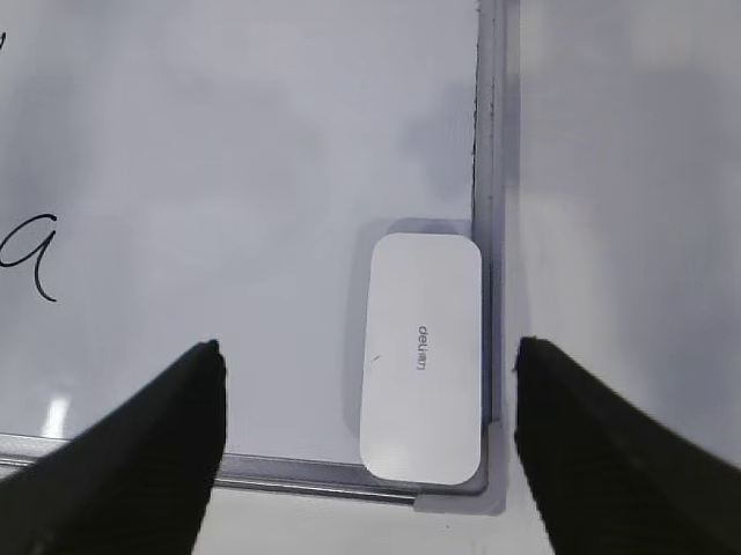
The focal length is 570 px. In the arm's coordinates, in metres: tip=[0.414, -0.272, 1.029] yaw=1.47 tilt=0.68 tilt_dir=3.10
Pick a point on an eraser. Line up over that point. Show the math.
Eraser: pixel (420, 357)
Where the gripper would land: (378, 391)
Offset right in the picture ~ 0.022 m
Offset up in the picture ~ 0.017 m
Picture right, in the arm's axes = (cos(yaw), sin(yaw)) = (cos(1.47), sin(1.47)) = (0.101, 0.995)
Picture up, in the arm's axes = (-sin(yaw), cos(yaw)) = (-0.995, 0.101)
Move = offset right * picture right + offset up * picture up = 0.022 * (0.101, 0.995) + 0.017 * (-0.995, 0.101) = (-0.015, 0.024) m
New position = tip + move = (0.414, -0.272) + (-0.015, 0.024) = (0.399, -0.248) m
Distance to move = sqrt((-0.015)**2 + 0.024**2) = 0.028 m
Lined up before the move (within 0.02 m)? 0.028 >= 0.02, so no
